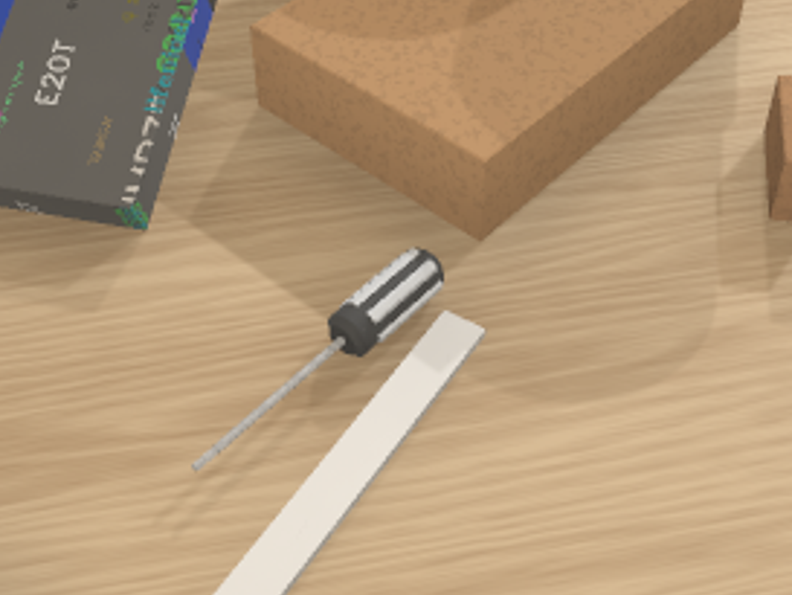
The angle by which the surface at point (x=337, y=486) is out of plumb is 89°.
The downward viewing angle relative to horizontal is 48°.
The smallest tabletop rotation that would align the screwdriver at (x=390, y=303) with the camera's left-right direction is 49°.
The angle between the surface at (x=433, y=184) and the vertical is 0°.
